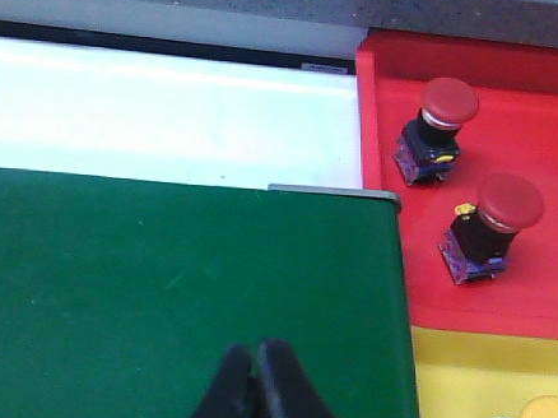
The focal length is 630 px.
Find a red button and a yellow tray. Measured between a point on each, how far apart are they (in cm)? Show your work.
Red button: at (449, 98), depth ~ 40.0 cm
Yellow tray: at (477, 376), depth ~ 38.0 cm
Difference across the image ~ 17.1 cm
Depth difference = 40.0 - 38.0 = 2.0 cm
Straight-line distance = sqrt(difference across the image**2 + depth difference**2) = sqrt(17.1**2 + 2.0**2) = 17.2 cm
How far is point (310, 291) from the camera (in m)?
0.329
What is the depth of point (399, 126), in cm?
48.5
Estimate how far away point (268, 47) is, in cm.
51.2
